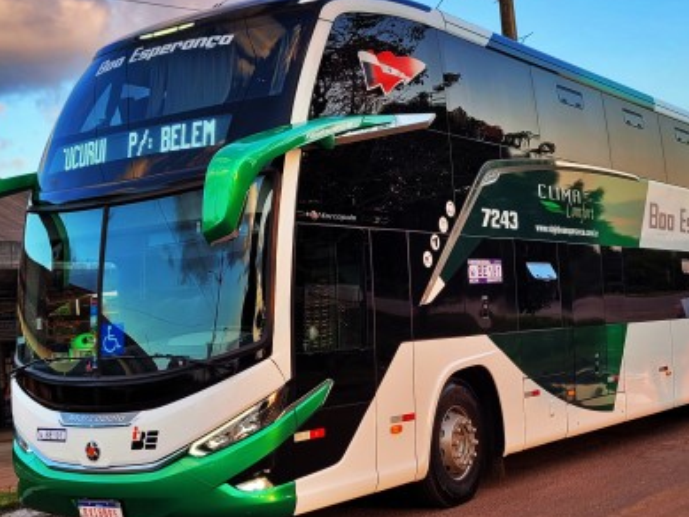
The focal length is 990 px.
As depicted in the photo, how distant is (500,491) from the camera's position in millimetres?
9212

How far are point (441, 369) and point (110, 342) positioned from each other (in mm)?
2849

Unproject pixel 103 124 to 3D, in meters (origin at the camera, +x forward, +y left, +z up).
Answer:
(7.81, 1.88, 1.04)

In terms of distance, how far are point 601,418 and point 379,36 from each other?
5067 mm

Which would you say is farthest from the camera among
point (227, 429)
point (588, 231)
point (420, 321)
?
point (588, 231)

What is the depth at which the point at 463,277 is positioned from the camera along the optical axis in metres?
8.76

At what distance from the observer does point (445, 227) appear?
8.56 m

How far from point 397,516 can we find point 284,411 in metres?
2.13

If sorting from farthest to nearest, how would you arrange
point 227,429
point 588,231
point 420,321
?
point 588,231
point 420,321
point 227,429

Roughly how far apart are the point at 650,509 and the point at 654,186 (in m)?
5.59

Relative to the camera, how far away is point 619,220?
1154 centimetres

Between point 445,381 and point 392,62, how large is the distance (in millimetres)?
2714

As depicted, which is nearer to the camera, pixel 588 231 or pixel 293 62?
pixel 293 62

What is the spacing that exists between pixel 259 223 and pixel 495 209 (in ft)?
10.6

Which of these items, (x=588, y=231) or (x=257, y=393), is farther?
(x=588, y=231)

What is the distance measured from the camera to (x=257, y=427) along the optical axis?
21.6 ft

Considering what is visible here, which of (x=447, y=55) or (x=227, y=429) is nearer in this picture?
(x=227, y=429)

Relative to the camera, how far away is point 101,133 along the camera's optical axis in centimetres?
776

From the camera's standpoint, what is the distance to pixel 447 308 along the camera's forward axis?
848 centimetres

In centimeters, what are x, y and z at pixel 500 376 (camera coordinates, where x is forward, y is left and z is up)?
(905, -143, -108)

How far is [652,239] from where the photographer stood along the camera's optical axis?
1234 centimetres

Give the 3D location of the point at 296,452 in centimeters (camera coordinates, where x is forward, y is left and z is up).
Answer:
(676, 33, -132)

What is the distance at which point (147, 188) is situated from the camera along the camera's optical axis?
7.11 metres
